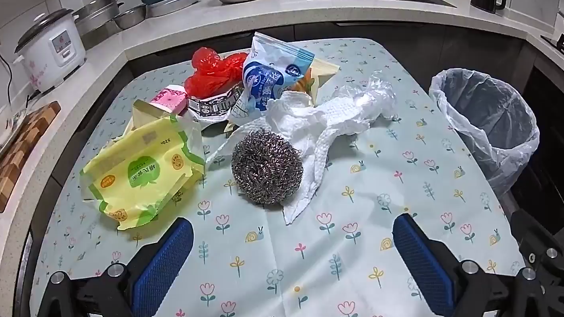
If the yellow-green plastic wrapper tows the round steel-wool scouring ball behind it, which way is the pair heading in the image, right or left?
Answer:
Left
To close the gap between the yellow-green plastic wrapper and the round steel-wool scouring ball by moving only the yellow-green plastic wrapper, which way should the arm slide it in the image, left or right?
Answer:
Right
